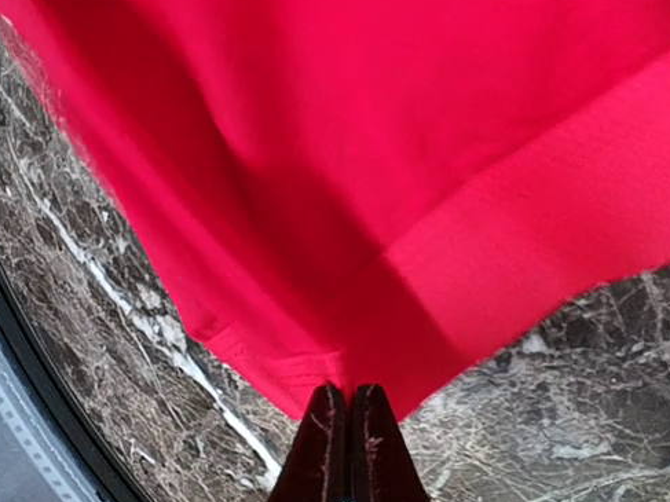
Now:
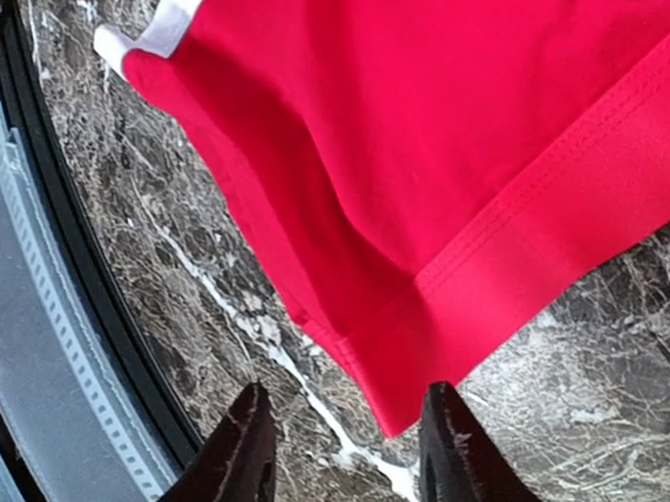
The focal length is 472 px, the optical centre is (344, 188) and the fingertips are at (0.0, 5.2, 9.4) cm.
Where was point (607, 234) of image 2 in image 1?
[622, 249]
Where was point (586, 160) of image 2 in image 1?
[612, 150]
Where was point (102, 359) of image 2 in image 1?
out of view
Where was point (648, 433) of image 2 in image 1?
[641, 469]
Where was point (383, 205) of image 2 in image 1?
[306, 182]
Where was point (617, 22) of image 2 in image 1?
out of view
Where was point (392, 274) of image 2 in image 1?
[318, 273]
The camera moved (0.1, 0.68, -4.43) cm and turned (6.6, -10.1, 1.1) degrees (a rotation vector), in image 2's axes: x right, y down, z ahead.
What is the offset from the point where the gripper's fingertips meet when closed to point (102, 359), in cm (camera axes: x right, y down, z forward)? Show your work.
Same point in image 1: out of view, so can't triangulate
Depth by eye ≈ 27.4 cm
Right of the camera ≈ -16.3 cm
Down from the camera ≈ 11.5 cm
Offset = (right, down, depth) - fingertips = (-16.3, 11.5, 27.4) - (0.0, 5.2, 9.4) = (-16.3, 6.3, 18.0) cm
Between the fingers? no
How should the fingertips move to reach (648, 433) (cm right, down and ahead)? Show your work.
Same point in image 1: (641, 469)
Lens distortion: too large to triangulate
Depth by eye ≈ 11.5 cm
Right of the camera ≈ 9.7 cm
Down from the camera ≈ 7.8 cm
Offset = (right, down, depth) - fingertips = (9.7, 7.8, 11.5) - (0.0, 5.2, 9.4) = (9.7, 2.6, 2.1) cm
Between the fingers? no
